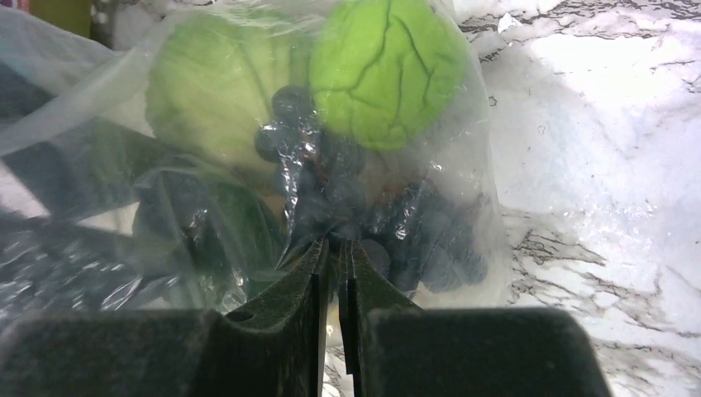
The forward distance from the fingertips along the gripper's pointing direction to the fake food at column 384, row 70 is 5.7 cm.
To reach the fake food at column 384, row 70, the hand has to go right.
